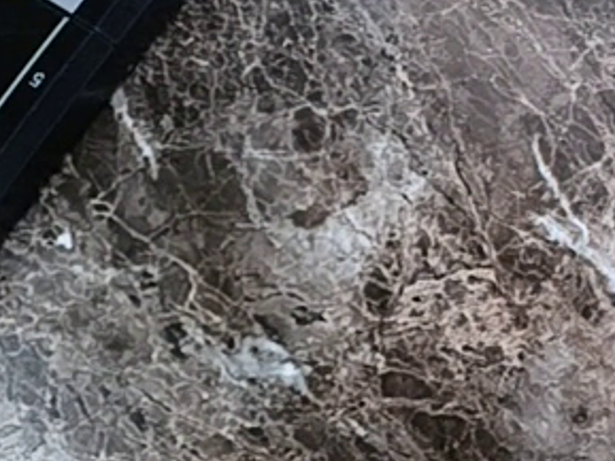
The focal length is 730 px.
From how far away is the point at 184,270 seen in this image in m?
0.163

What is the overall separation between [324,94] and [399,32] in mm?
24

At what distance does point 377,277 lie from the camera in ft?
0.530

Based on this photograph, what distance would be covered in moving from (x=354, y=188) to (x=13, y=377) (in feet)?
0.297

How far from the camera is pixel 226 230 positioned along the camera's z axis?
0.164 m

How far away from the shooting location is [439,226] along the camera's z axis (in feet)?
0.536

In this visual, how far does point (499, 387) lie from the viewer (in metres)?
0.156

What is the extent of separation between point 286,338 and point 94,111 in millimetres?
69

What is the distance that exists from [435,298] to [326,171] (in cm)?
3.8

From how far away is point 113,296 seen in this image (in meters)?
0.162

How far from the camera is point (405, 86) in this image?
0.170 meters

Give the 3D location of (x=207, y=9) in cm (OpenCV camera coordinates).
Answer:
(-2.4, -5.5, 17.5)

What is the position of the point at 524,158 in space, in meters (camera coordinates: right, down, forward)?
(0.051, -0.017, 0.166)

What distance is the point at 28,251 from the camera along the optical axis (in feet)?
0.539

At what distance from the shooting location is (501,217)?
0.163 m

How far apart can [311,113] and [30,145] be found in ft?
0.212

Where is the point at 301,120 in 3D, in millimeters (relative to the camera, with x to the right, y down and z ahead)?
(-1, -26, 169)

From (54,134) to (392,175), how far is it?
7.7 centimetres
